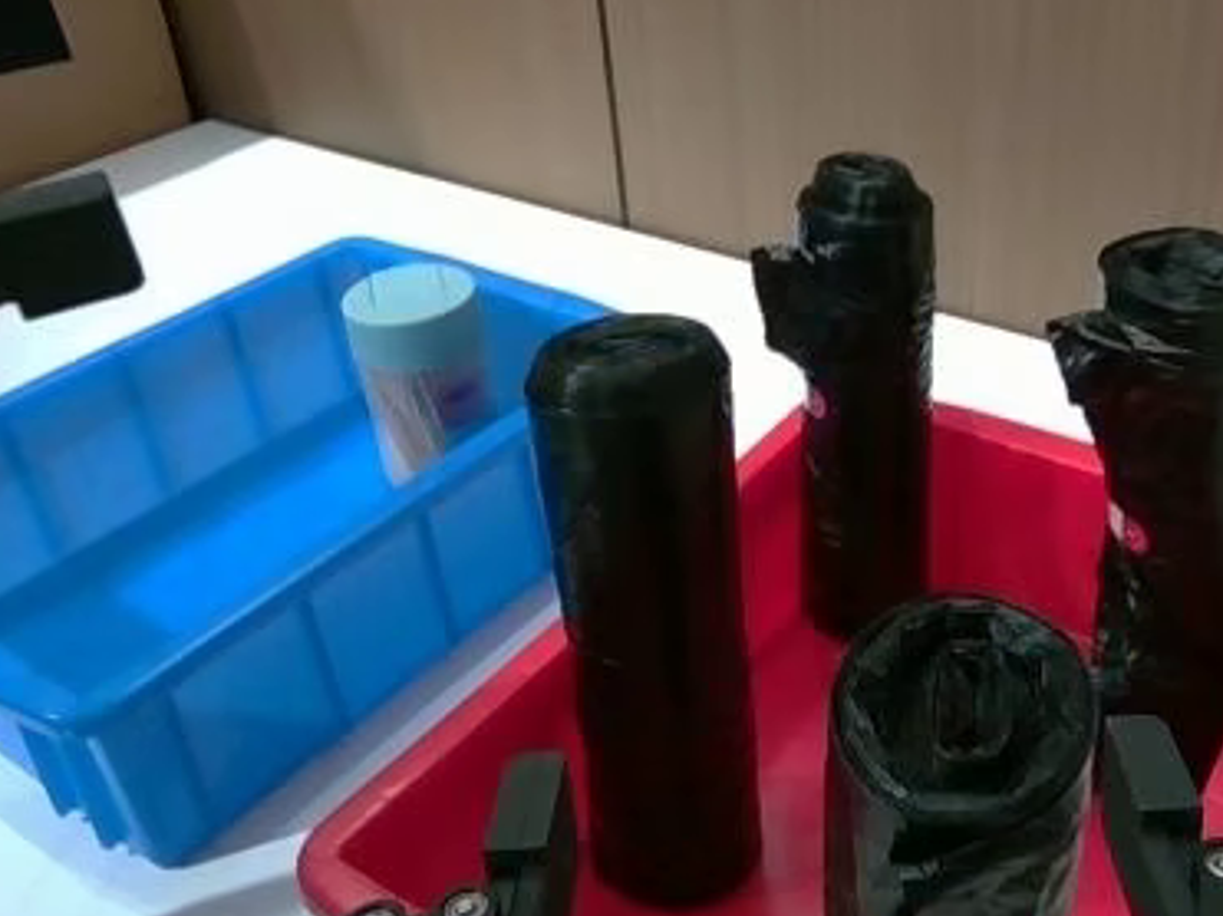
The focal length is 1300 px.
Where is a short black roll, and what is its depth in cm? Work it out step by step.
Location: (964, 812)
Endpoints: (824, 810), (1081, 825)
Size in the image = √((1081 − 824)² + (825 − 810)²) = 257 px
True size ≈ 3.8 cm
Depth = focal length × true size ÷ size in the image = 1300 × 3.8 ÷ 257 = 19.2 cm
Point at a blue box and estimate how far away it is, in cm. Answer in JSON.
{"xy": [60, 568], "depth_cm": 47.7}
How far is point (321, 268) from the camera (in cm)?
55.2
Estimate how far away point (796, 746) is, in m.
0.399
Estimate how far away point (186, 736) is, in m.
0.353
